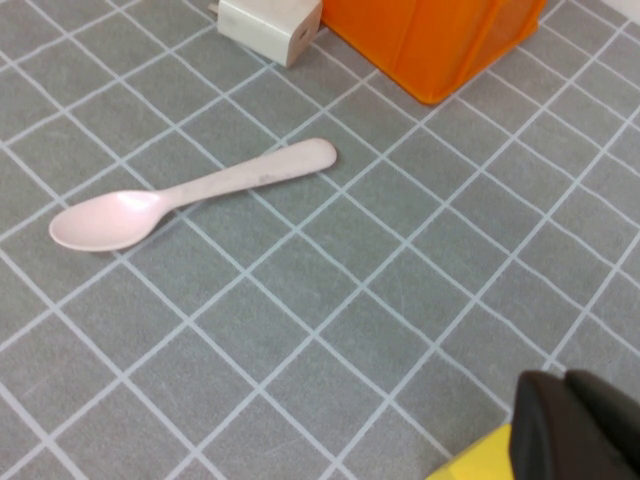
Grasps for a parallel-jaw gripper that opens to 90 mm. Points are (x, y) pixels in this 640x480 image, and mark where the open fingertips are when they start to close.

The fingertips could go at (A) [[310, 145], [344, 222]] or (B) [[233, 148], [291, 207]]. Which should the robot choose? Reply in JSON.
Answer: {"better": "B", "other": "off_balance"}

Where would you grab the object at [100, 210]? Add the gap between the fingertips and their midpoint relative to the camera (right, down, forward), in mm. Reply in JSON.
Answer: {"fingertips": [[194, 168], [219, 220]], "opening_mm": 37, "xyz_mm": [-60, -32, 328]}

